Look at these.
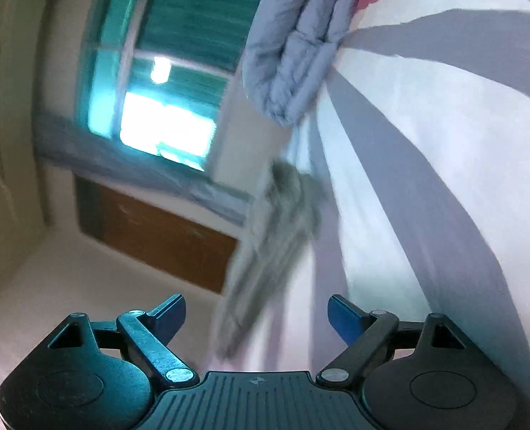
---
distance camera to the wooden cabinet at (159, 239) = 2.26 m.
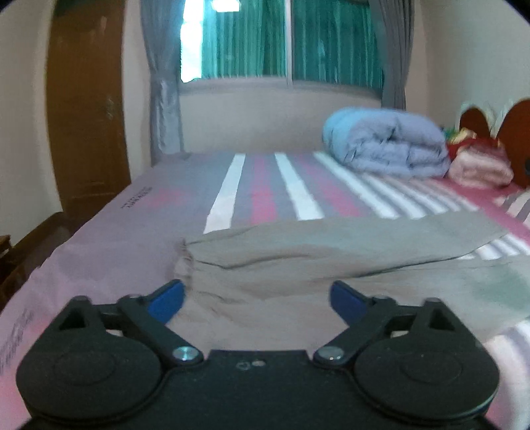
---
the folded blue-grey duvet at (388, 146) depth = 0.84 m.
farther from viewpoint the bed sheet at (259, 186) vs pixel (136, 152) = Pixel (136, 152).
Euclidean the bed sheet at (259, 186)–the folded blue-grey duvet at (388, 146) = 0.54 m.
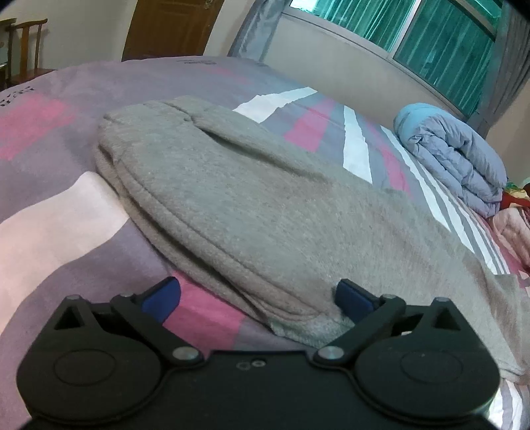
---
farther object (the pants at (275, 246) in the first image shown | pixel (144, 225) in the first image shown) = Pixel (144, 225) in the first image shown.
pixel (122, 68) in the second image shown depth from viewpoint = 1.24 m.
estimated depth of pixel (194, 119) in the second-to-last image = 1.50 m.
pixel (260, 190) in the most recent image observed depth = 0.17 m.
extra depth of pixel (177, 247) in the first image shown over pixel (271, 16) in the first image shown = 1.70 m.
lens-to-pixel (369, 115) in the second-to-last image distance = 0.83 m.
